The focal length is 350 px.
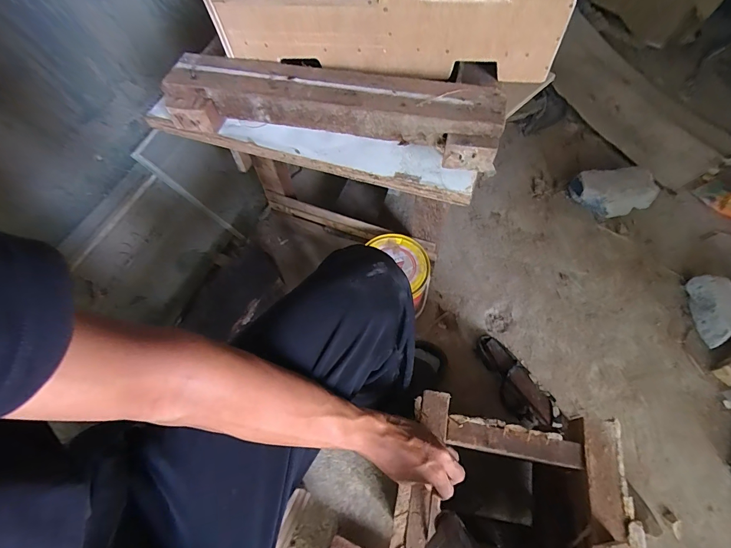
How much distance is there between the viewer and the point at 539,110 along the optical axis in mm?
1027

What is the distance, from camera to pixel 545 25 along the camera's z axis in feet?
1.22

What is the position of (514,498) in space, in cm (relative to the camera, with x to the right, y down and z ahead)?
(28.3, 42.6, 65.5)

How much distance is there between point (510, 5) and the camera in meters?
0.36

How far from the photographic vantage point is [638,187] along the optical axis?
871 mm

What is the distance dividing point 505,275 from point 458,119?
0.58 metres

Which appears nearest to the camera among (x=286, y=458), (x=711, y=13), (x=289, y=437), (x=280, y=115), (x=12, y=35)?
(x=289, y=437)

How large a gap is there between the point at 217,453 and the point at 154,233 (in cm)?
58.2

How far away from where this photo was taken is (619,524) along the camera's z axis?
0.41m

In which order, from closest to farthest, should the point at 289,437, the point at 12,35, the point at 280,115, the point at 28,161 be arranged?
the point at 289,437
the point at 280,115
the point at 12,35
the point at 28,161

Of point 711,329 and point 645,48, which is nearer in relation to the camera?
point 711,329

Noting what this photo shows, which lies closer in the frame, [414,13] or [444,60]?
[414,13]

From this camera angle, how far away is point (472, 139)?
15.07 inches

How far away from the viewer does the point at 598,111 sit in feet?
3.48

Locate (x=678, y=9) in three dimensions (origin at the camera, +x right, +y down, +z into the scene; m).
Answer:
(1.039, -0.878, 1.157)

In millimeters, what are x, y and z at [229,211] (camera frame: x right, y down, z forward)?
(-338, -156, 887)

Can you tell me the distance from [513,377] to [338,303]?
540mm

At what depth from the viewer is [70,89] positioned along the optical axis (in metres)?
0.63

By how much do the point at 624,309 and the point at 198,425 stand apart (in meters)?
0.93

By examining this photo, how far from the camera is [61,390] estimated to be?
177 mm

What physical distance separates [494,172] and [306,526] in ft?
3.06

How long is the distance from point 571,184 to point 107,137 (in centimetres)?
107.1
